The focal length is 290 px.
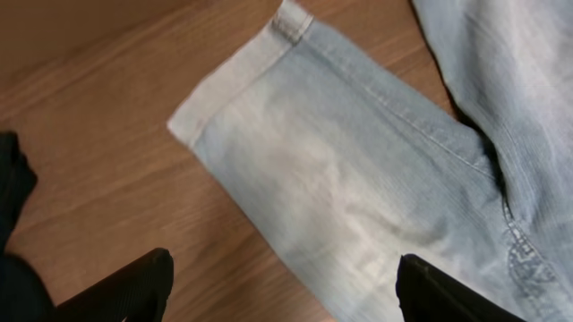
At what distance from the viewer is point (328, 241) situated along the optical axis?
0.305 meters

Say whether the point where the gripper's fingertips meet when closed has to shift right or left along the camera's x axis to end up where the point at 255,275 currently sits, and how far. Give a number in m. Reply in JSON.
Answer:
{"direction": "left", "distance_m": 0.032}

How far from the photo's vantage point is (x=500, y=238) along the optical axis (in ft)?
1.011

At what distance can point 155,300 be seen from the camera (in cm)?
8.4

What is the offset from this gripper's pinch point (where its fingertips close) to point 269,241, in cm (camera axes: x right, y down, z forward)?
(-1.8, 5.0, 20.8)

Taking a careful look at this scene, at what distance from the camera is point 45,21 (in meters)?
0.261

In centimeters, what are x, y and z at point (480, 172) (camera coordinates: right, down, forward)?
(21.1, 1.1, 31.6)

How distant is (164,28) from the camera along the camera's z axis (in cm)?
32.6

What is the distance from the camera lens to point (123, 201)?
1.002 ft

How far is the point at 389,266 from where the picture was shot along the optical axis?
30.3 cm

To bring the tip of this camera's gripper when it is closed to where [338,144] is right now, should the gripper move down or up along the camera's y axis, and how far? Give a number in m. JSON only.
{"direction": "up", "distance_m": 0.053}

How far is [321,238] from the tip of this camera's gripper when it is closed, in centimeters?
21.8

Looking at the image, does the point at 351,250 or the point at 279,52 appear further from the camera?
the point at 279,52

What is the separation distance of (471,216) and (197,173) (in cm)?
29.7

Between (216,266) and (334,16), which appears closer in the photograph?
(216,266)

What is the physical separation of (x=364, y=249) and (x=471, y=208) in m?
0.124

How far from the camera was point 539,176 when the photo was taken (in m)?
0.313

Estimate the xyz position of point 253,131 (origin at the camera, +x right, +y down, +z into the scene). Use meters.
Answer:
(-0.037, -0.034, 0.316)

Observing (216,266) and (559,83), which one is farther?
(559,83)

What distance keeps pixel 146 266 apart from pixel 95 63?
13.00 inches

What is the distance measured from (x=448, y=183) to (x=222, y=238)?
249 millimetres

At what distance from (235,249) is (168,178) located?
0.103 meters

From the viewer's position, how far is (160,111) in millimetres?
317

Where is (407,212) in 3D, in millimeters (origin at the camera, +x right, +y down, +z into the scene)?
(128, 54, 309)

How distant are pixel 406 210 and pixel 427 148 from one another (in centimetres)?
7.2
